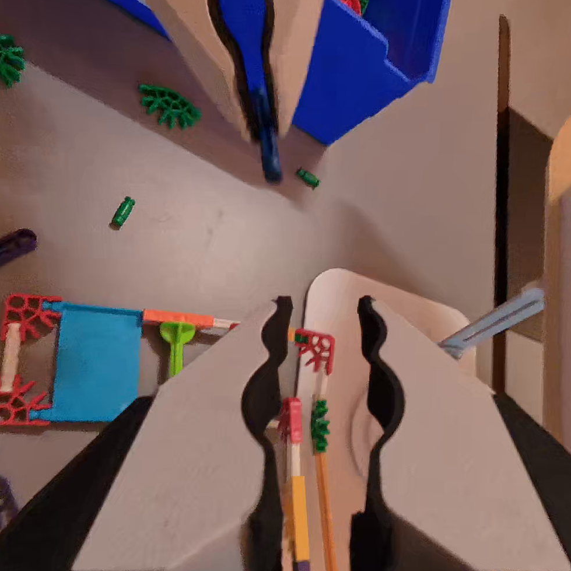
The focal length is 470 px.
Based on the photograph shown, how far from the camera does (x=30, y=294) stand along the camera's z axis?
0.815 feet

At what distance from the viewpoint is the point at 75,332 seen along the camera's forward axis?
24.8 centimetres

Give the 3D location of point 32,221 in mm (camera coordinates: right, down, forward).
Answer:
(-128, -29, 261)

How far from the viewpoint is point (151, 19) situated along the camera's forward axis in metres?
0.321

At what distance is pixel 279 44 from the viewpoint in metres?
0.147

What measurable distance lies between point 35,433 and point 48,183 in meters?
0.130

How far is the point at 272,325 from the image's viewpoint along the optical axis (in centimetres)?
11.8

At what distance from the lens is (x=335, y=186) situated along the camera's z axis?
36.8 centimetres

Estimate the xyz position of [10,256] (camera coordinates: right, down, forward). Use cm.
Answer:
(-13.2, -1.1, 24.6)

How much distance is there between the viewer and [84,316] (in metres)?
0.253

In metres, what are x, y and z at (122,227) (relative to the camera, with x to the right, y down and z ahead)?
(-0.091, -0.029, 0.282)

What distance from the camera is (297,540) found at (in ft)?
0.667

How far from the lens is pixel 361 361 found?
0.328 metres

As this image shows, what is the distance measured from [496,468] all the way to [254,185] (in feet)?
0.928
